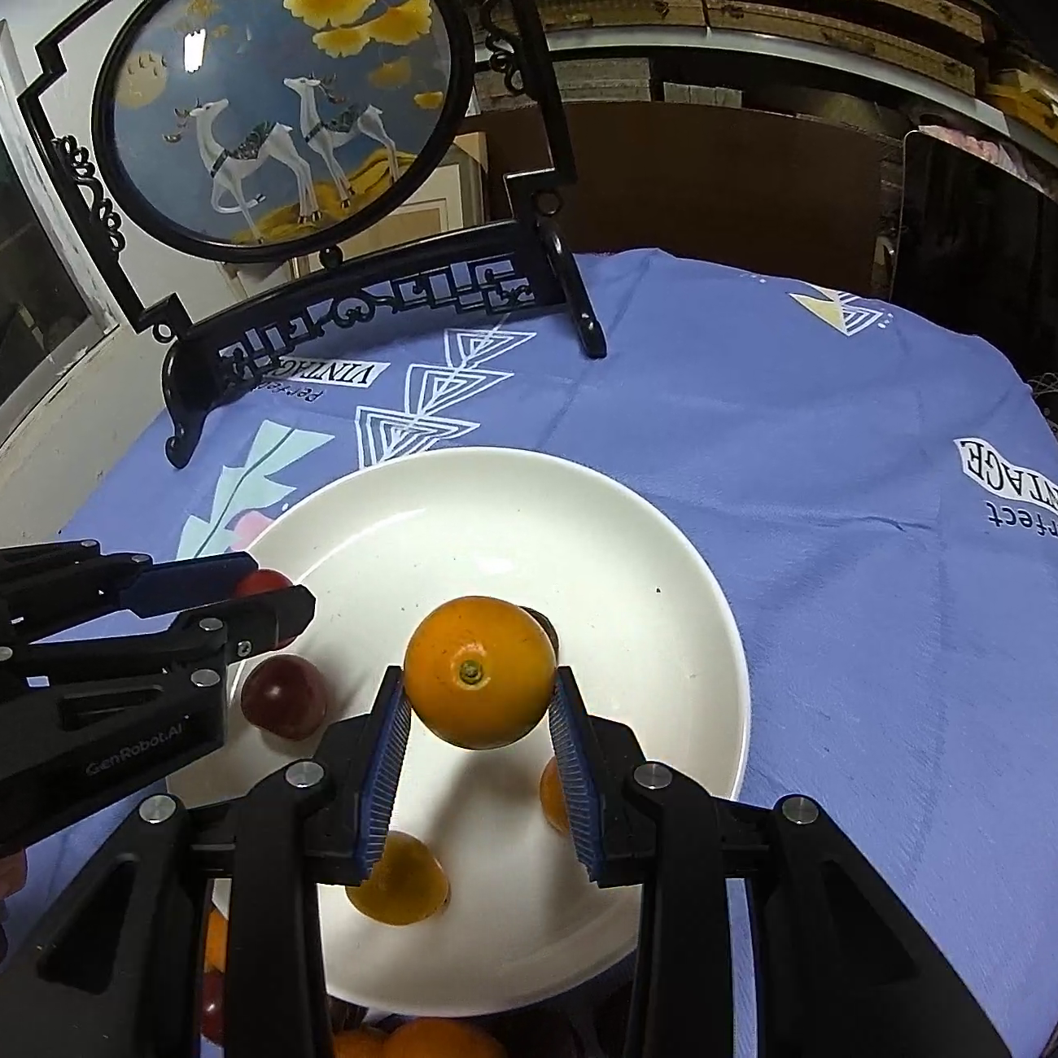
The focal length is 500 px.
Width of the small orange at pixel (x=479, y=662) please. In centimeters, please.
3.3 centimeters
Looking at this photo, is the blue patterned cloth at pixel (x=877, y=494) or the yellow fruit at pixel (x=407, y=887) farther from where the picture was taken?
the blue patterned cloth
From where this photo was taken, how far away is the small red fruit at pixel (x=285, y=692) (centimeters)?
19.1 centimeters
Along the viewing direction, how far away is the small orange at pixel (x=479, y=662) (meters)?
0.102 meters
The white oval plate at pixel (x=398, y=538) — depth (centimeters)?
26.0 centimeters
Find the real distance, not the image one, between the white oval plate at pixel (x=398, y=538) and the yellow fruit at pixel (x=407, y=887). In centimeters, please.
17.1 centimeters
